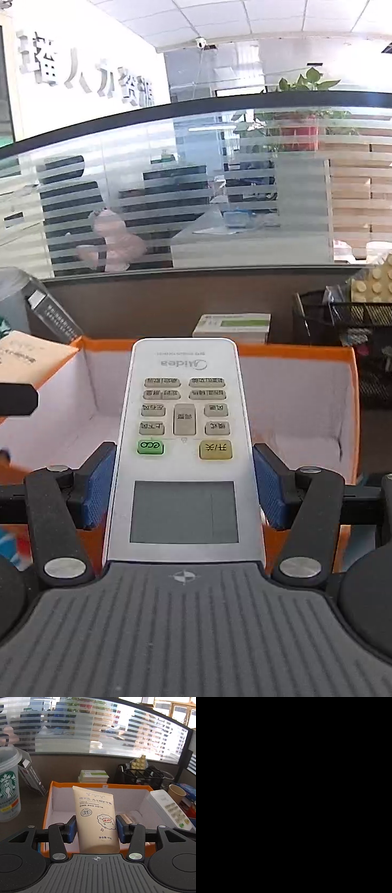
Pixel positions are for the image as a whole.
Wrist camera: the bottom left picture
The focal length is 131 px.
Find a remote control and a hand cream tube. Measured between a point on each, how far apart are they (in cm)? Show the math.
Remote control: at (170, 809), depth ≈ 17.8 cm
Hand cream tube: at (96, 819), depth ≈ 12.9 cm
Gap in the image plane ≈ 11.3 cm
Depth gap = 17.8 - 12.9 = 4.9 cm
Distance = sqrt(gap in the image plane^2 + depth gap^2) = sqrt(11.3^2 + 4.9^2) = 12.3 cm
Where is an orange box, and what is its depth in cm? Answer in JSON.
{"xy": [47, 805], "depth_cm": 24.9}
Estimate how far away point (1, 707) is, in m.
0.28
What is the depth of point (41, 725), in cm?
36.2
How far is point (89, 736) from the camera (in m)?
0.43
